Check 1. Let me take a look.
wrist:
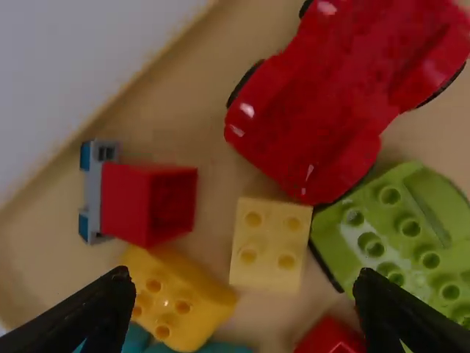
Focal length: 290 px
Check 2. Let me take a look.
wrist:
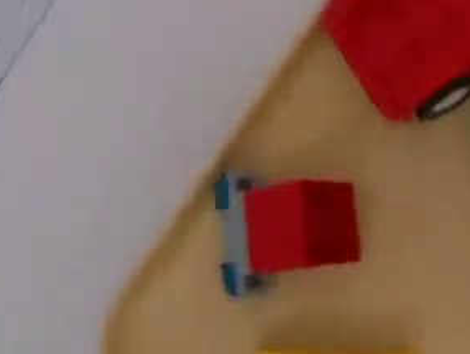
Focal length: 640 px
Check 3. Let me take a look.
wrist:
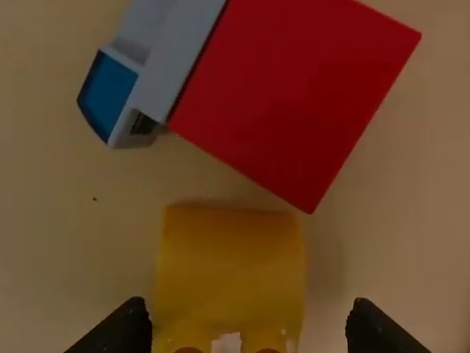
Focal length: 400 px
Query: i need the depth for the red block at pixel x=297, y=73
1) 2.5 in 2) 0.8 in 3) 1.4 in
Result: 1)
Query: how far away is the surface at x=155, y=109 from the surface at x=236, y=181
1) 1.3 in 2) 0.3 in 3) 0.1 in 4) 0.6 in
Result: 1)
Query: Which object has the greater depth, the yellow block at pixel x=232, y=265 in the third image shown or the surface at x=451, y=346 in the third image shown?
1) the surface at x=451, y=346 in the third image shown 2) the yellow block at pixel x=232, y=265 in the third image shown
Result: 1)
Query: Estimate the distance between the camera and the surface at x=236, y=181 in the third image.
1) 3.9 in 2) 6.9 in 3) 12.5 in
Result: 1)
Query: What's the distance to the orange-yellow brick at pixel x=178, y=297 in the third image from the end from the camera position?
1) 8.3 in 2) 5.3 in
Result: 2)
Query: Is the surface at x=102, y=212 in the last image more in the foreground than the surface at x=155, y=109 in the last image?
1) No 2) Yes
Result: 1)
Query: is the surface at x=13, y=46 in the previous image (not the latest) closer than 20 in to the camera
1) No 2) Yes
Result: 2)
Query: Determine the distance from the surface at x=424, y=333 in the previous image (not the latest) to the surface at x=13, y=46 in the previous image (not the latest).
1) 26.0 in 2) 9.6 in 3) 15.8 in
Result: 2)
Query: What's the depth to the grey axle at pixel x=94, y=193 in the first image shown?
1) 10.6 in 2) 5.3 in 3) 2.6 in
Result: 2)
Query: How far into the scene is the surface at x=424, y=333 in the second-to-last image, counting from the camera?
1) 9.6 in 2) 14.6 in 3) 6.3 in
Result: 1)
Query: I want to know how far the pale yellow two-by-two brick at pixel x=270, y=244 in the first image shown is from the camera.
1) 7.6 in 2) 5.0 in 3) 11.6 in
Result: 2)
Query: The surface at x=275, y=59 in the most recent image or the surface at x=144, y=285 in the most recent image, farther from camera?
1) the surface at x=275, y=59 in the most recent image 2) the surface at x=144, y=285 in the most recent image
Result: 2)
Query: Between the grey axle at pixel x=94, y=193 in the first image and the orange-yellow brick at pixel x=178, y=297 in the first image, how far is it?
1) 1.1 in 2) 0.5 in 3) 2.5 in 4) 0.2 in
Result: 3)
